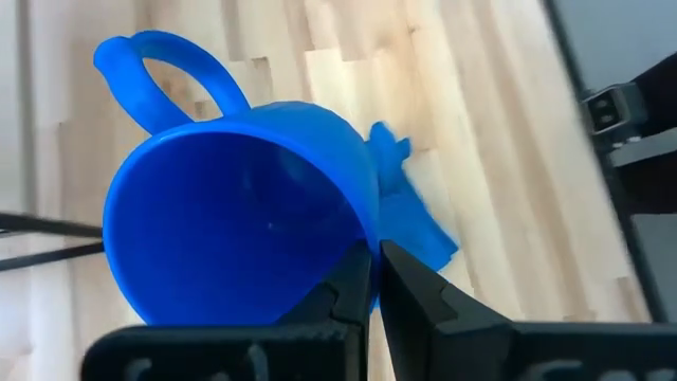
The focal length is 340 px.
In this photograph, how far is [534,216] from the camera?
38.6 centimetres

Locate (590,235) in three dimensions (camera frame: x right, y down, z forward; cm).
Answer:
(28.4, 4.7, 38.7)

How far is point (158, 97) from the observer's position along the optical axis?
12.0 centimetres

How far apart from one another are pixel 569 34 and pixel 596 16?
1.001 meters

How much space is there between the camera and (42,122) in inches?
14.39

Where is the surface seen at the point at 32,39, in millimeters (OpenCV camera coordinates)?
(-348, -174, 382)

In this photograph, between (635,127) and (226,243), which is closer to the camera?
(226,243)

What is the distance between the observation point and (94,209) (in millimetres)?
352

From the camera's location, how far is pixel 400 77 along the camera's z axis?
408 millimetres

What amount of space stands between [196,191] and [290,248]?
60 mm

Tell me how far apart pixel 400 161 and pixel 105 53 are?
281 millimetres

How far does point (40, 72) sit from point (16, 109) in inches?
1.89

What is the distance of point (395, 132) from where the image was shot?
394 mm

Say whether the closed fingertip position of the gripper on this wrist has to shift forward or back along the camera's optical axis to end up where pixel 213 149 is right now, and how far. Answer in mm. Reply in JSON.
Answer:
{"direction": "forward", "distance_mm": 32}

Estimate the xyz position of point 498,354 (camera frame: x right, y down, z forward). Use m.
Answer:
(0.018, 0.018, 0.038)

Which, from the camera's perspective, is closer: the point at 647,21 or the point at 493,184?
the point at 493,184

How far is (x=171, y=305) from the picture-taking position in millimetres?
117

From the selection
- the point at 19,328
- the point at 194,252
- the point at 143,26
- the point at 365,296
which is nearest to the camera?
the point at 365,296

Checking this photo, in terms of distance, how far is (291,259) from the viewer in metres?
0.175

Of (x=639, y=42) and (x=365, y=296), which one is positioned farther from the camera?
(x=639, y=42)

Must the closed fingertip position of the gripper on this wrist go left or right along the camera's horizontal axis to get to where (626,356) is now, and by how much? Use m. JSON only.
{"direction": "right", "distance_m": 0.020}

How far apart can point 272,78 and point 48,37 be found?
0.841 ft

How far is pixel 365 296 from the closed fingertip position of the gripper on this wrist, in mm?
41

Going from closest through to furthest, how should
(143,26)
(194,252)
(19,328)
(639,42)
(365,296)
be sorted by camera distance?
(365,296) < (194,252) < (19,328) < (143,26) < (639,42)

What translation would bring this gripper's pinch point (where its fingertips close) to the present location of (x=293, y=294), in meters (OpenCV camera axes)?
(-0.032, 0.027, 0.046)

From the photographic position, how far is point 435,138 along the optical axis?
0.396 m

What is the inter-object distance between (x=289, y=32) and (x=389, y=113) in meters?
0.156
